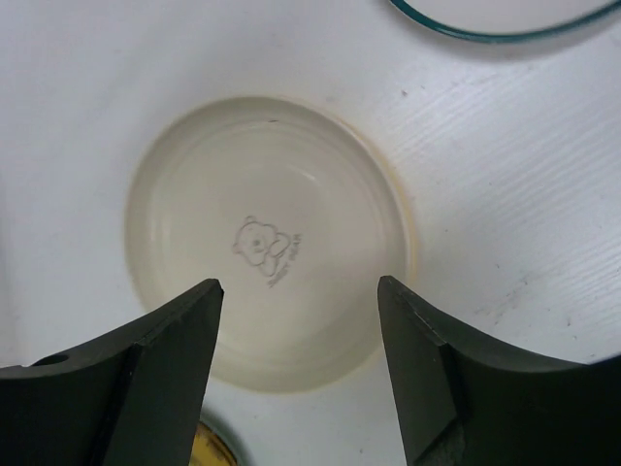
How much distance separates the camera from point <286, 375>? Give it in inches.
10.6
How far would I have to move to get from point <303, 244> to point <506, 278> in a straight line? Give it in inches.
5.1
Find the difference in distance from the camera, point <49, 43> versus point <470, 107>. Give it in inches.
3.4
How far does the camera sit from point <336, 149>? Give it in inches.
9.2
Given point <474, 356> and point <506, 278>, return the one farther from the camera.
point <506, 278>
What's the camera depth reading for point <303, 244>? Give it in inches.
10.2
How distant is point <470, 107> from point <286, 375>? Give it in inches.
8.3
